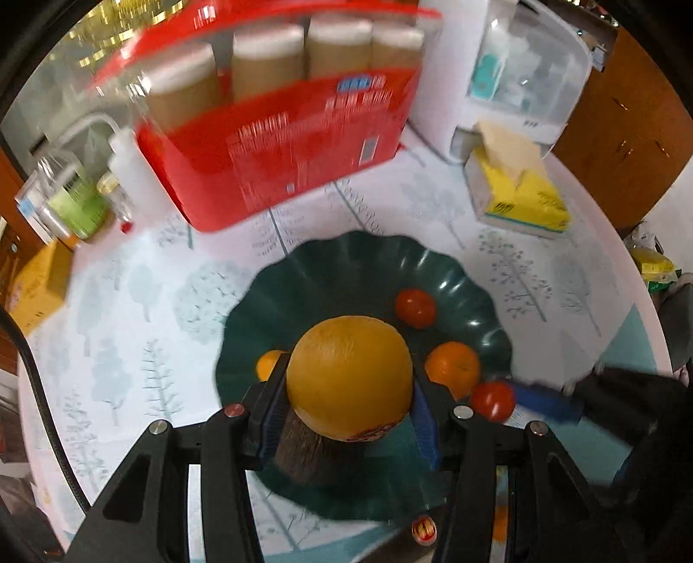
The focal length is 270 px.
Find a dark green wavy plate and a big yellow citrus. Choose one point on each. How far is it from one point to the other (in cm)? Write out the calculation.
Dark green wavy plate: pixel (354, 272), depth ≈ 23.7 cm
Big yellow citrus: pixel (350, 382), depth ≈ 8.5 cm
Difference across the image ≈ 4.9 cm
Depth difference = 23.7 - 8.5 = 15.2 cm
Distance = √(difference across the image² + depth difference²) = √(4.9² + 15.2²) = 16.0 cm
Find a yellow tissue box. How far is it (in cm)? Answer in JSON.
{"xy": [532, 208], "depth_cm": 24.3}
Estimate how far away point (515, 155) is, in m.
0.23
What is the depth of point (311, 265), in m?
0.23
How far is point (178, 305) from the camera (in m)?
0.23
